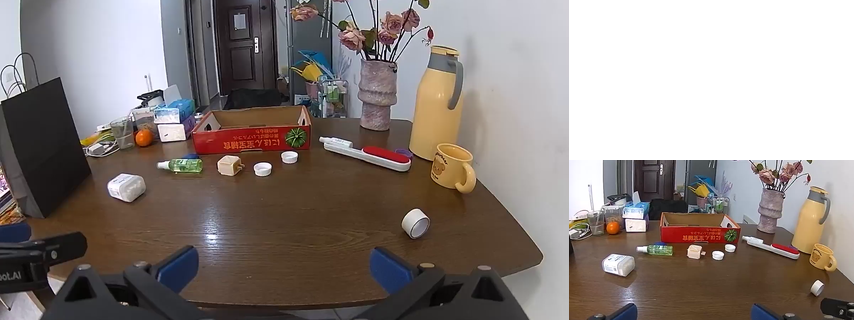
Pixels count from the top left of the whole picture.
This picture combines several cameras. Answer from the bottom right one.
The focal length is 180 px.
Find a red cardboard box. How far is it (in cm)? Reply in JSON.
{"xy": [700, 231], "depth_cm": 70.7}
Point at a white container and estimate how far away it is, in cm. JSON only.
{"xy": [618, 264], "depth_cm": 47.3}
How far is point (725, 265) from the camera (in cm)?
58.8
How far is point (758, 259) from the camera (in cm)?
64.0
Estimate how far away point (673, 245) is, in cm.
69.3
